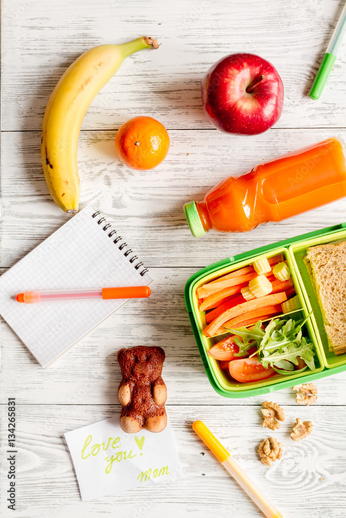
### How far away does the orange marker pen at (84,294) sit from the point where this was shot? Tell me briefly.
The orange marker pen at (84,294) appears at a camera distance of 19.3 inches.

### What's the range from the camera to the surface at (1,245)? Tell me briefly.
The surface at (1,245) is at a depth of 19.9 inches.

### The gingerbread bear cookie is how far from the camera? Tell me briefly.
Looking through the camera, the gingerbread bear cookie is about 18.8 inches away.

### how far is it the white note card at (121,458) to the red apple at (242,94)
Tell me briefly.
Straight-line distance, the white note card at (121,458) to the red apple at (242,94): 14.9 inches.

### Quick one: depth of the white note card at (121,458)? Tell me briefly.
The distance from the camera to the white note card at (121,458) is 19.7 inches.

